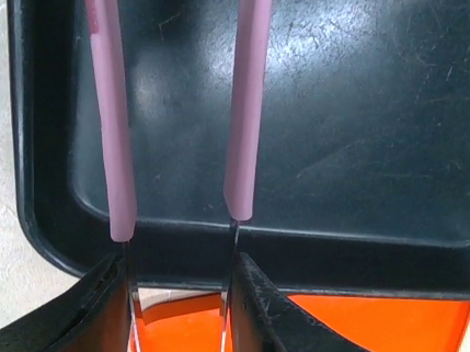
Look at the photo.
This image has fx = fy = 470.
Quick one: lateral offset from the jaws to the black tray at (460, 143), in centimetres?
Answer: 11.5 centimeters to the right
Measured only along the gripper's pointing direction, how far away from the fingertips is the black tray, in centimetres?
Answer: 6.4 centimeters
